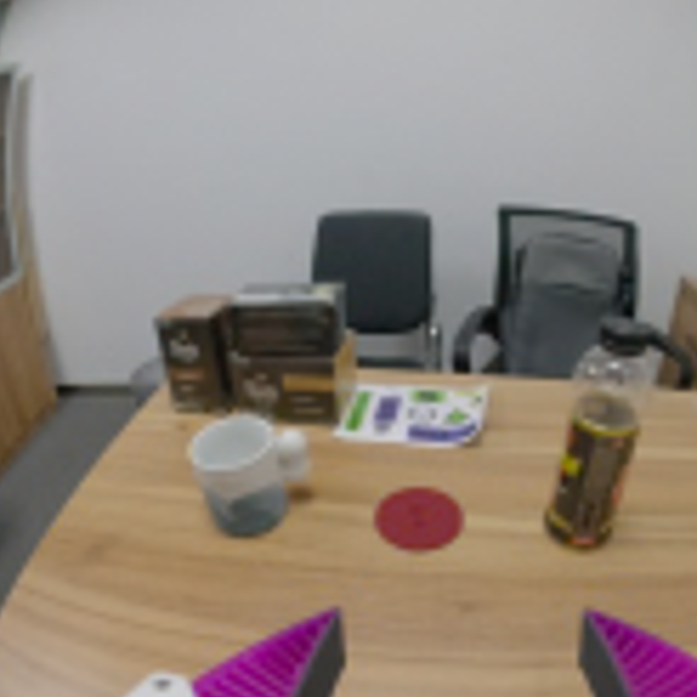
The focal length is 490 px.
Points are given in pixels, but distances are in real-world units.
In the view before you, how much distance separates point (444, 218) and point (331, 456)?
1.36 metres

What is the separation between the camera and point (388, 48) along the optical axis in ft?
5.00

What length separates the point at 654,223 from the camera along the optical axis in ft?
5.08

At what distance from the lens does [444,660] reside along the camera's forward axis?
1.080ft

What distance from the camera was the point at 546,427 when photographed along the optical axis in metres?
0.60

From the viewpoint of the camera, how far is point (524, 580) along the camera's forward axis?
0.39m

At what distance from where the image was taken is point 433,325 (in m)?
1.66

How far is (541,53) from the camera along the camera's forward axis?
1410 mm

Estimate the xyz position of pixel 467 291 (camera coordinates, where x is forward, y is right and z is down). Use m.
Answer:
(1.840, 0.441, -0.222)

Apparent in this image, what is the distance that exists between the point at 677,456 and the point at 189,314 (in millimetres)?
670

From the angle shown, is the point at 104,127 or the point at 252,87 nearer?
the point at 252,87

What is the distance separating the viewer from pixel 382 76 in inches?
62.05

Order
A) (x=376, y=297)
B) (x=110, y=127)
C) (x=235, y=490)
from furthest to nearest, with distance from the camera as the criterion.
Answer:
(x=110, y=127)
(x=376, y=297)
(x=235, y=490)

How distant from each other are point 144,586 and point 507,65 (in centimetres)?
175.6

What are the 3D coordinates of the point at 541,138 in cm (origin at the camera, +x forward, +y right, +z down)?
(154.5, 62.3, -76.7)

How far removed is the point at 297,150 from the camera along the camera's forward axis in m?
1.75

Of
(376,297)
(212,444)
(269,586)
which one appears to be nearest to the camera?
(269,586)

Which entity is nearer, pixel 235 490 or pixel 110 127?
pixel 235 490

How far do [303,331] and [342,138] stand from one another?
133.1 centimetres

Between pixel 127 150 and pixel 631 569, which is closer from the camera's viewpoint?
pixel 631 569

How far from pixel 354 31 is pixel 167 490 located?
5.384ft

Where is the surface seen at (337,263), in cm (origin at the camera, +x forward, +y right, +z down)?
(160.6, -4.5, -27.7)

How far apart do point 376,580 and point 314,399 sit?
26.9cm
